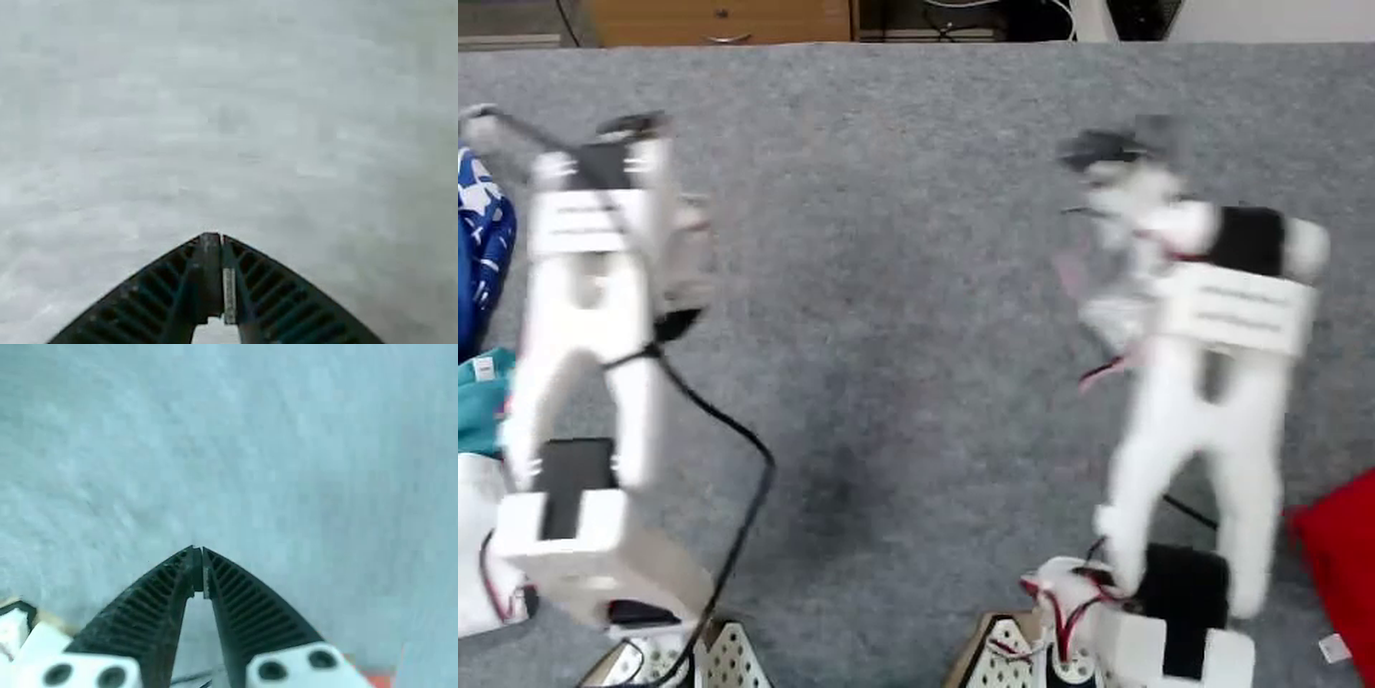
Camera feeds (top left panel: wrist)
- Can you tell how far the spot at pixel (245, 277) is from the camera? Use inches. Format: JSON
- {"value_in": 5}
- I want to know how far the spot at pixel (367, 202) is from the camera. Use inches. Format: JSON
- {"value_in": 9}
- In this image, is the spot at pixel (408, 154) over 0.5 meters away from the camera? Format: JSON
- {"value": false}
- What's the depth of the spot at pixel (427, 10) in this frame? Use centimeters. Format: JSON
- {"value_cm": 18}
